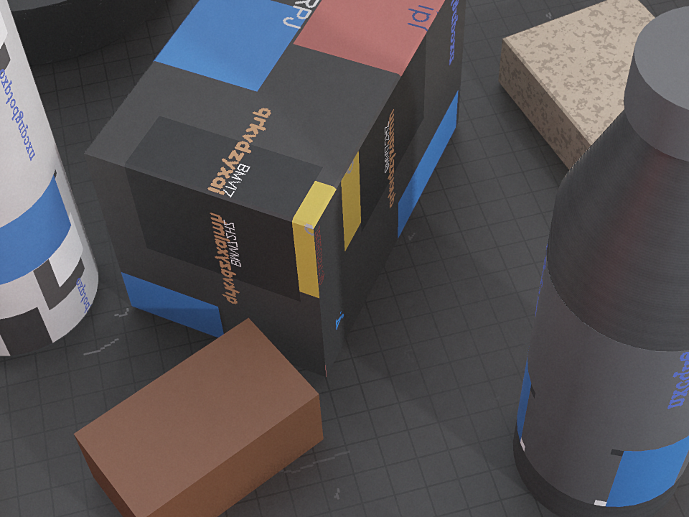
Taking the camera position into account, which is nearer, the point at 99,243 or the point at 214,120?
the point at 214,120

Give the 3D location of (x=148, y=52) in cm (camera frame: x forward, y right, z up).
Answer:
(45.6, -7.6, 8.0)

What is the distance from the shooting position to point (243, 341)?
1.122 ft

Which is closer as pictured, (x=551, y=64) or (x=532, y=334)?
(x=532, y=334)

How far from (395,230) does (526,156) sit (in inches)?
2.46

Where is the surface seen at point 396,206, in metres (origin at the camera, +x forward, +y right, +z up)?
(0.380, 0.017, 0.017)

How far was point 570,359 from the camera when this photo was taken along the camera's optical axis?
27.6 centimetres

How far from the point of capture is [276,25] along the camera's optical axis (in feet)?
1.150

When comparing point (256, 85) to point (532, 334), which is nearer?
point (532, 334)

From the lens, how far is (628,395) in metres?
0.273

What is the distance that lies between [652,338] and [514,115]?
7.46 inches

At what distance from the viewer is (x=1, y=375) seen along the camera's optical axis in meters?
0.369

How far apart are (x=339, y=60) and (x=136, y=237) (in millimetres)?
80

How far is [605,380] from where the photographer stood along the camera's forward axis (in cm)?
27.2

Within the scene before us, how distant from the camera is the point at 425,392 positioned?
1.184 feet

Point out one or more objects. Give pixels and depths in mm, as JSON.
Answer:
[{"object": "box", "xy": [278, 161], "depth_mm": 318}]

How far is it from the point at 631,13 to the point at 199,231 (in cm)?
19.3

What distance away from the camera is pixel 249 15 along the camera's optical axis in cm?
35.4
